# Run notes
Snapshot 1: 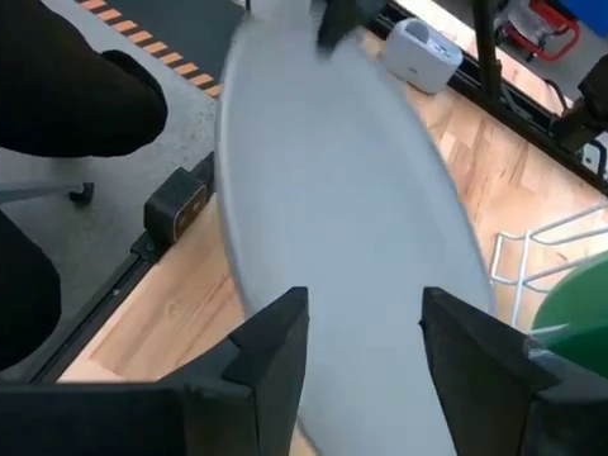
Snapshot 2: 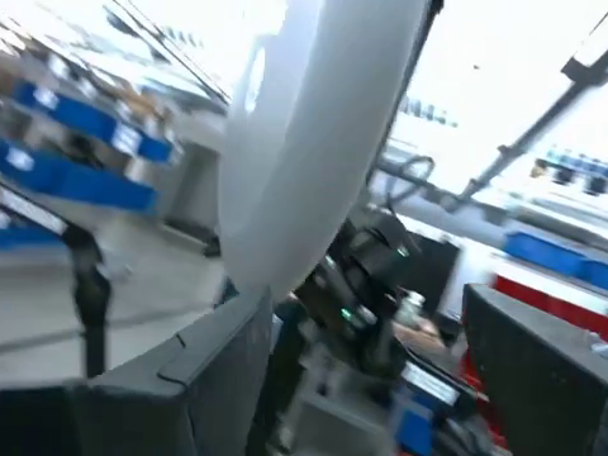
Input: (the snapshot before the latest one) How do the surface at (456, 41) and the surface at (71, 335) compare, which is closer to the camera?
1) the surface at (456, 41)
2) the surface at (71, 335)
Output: 2
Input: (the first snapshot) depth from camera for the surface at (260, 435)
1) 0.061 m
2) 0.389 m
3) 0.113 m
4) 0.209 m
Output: 1
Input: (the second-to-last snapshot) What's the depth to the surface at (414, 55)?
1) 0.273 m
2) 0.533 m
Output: 2
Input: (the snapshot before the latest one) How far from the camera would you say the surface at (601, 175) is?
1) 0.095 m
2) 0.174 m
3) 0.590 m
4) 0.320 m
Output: 3
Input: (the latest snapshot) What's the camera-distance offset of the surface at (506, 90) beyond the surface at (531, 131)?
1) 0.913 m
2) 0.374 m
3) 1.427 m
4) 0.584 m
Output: 1
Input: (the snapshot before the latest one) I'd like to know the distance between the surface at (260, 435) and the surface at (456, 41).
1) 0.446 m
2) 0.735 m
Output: 2
